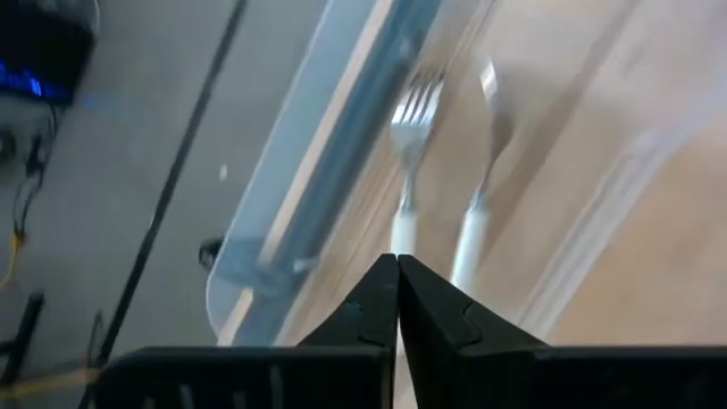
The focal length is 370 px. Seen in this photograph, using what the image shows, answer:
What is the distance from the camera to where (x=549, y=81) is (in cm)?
18.4

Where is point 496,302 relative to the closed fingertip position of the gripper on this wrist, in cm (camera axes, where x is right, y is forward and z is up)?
(5.8, 8.2, -3.1)

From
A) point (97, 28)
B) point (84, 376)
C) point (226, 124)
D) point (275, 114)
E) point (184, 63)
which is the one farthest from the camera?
point (97, 28)

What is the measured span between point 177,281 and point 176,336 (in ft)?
0.838

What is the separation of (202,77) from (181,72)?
161 millimetres

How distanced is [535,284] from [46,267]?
2993 mm

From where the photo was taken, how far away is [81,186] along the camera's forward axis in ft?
6.968

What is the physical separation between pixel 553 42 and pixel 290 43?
140.4cm

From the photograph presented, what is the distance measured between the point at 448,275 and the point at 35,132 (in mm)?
3184

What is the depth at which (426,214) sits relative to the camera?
0.689ft

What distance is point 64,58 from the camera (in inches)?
82.71

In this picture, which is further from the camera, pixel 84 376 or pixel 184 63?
pixel 84 376

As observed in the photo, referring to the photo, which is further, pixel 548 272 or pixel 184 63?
pixel 184 63

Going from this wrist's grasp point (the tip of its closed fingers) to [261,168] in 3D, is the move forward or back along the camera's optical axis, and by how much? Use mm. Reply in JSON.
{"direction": "forward", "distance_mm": 59}

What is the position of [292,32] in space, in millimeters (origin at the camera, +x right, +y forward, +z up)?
(-283, 1413, 675)

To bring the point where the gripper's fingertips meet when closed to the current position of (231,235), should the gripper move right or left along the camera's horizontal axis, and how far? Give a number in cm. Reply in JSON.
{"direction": "left", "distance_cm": 7.4}

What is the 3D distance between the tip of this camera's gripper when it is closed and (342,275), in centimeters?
12.9

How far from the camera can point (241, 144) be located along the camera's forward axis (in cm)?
152.1

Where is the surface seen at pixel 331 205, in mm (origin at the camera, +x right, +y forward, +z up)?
(-22, 232, 2)

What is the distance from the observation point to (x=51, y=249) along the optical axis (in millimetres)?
2267

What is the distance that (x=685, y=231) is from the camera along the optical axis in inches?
6.19

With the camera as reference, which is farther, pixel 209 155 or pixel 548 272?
pixel 209 155

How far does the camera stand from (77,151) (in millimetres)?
2158

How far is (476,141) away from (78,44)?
8.956 feet

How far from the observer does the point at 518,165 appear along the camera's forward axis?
189 mm

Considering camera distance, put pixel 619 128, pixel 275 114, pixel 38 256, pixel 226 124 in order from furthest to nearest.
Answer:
pixel 38 256 > pixel 226 124 > pixel 275 114 > pixel 619 128

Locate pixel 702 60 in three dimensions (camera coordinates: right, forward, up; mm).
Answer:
(145, 157, 63)
